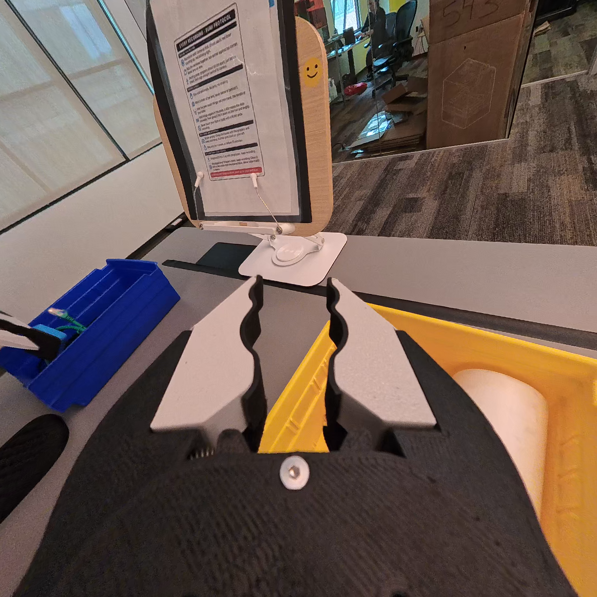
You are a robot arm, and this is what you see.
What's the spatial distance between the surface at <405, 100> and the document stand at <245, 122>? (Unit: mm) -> Around 3233 millimetres
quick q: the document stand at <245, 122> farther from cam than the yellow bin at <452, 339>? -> Yes
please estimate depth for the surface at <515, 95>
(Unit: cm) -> Around 183.8 centimetres
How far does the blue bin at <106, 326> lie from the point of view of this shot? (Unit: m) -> Around 0.457 metres
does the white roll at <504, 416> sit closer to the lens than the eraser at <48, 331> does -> Yes
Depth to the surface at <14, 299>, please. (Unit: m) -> Around 2.106 metres
